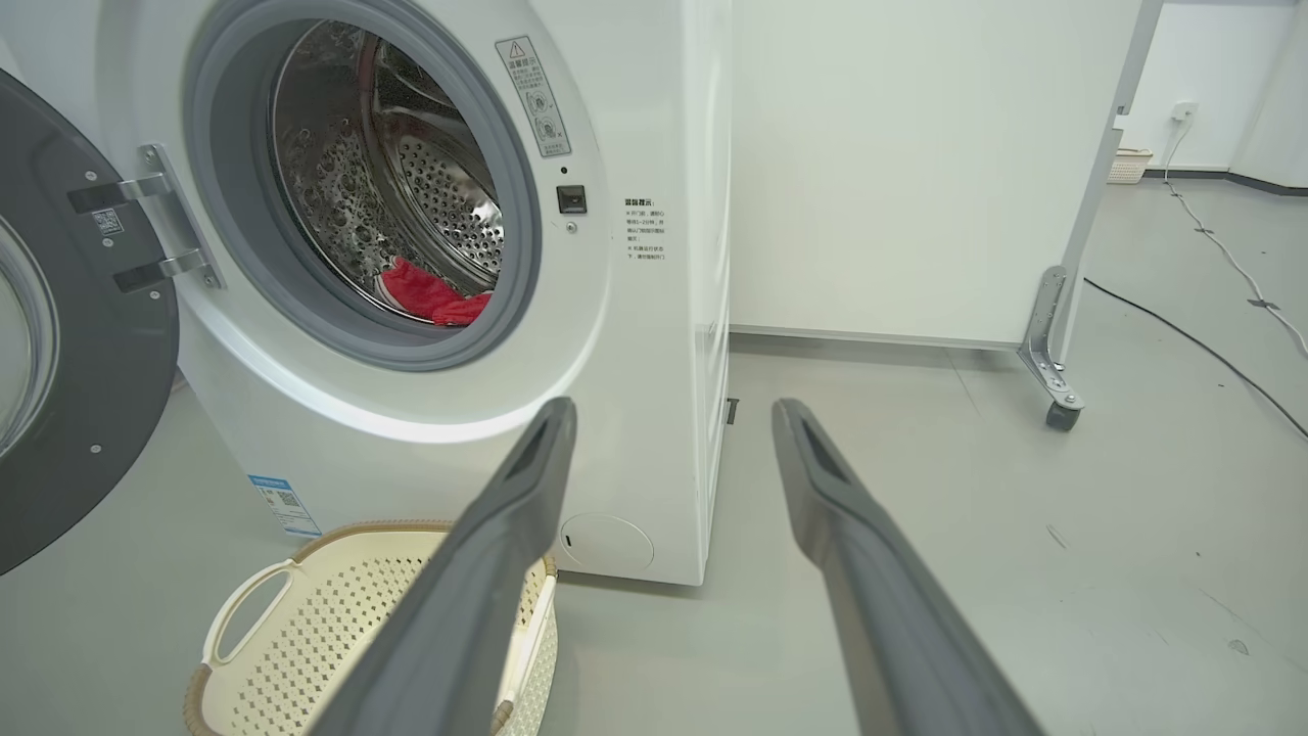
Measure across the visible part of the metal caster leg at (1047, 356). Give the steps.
True size ≈ 23.6 cm
Endpoints: (1039, 289), (1057, 428)
Size in the image = √((1057 − 1039)² + (428 − 289)²) = 140 px
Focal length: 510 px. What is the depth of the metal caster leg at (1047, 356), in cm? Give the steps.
Distance from the camera = focal length × true size / size in the image = 510 × 23.6 / 140 = 86.0 cm
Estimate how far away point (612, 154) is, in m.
0.333
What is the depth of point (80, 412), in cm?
39.5
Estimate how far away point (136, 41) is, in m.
0.367
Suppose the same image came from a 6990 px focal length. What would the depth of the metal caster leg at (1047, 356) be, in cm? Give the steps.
Distance from the camera = focal length × true size / size in the image = 6990 × 23.6 / 140 = 1178.3 cm
